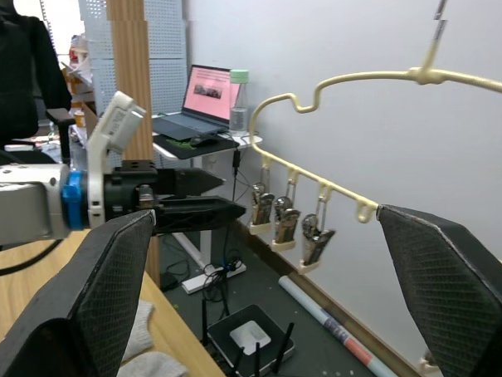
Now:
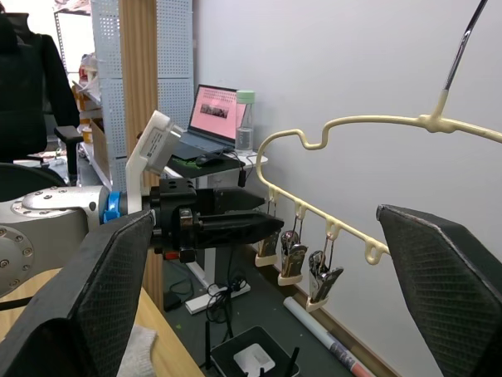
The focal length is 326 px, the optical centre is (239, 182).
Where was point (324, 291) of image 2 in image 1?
[317, 253]
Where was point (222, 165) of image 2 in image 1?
[216, 146]
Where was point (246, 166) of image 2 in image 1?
[241, 146]
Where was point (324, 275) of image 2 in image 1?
[316, 238]
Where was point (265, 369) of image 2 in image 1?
[261, 345]
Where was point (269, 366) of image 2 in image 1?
[264, 342]
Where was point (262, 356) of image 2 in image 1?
[258, 332]
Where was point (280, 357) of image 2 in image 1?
[276, 333]
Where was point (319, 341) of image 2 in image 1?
[313, 317]
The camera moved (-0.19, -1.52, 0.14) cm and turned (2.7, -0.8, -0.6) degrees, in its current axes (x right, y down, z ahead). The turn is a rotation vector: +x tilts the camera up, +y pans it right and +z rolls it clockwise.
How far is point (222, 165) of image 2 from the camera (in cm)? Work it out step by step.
Match in image 1: (216, 146)
Lens distortion: small
Corrected for the turn = (216, 146) rotated by (-2.7, 0.8, 0.6) degrees = (221, 161)
Parallax in y = 161 − 165 = -4 px, too small to triangulate
Estimated depth ≈ 114.8 cm
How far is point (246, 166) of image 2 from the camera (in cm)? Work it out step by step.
Match in image 1: (241, 146)
Lens distortion: small
Corrected for the turn = (241, 146) rotated by (-2.7, 0.8, 0.6) degrees = (246, 162)
Parallax in y = 162 − 166 = -4 px, too small to triangulate
Estimated depth ≈ 116.2 cm
